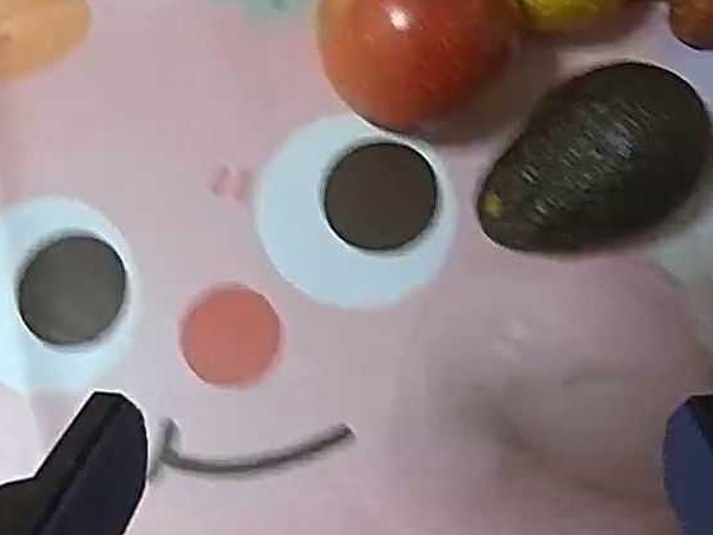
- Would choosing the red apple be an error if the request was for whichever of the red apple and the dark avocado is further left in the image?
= no
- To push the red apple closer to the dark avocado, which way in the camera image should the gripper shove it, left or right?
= right
